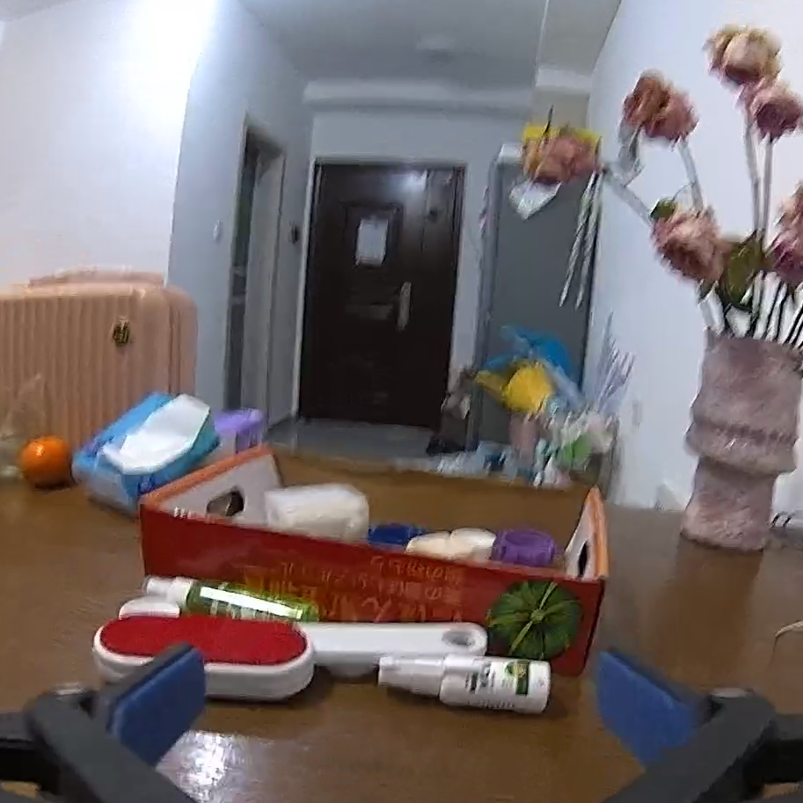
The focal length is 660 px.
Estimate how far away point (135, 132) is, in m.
2.59
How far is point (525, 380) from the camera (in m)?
2.83
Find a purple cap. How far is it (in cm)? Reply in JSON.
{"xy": [521, 548], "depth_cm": 57.7}
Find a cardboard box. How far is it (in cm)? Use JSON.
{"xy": [203, 529], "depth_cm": 43.9}
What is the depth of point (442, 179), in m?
4.56
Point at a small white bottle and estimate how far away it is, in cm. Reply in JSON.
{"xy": [481, 683], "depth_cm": 35.3}
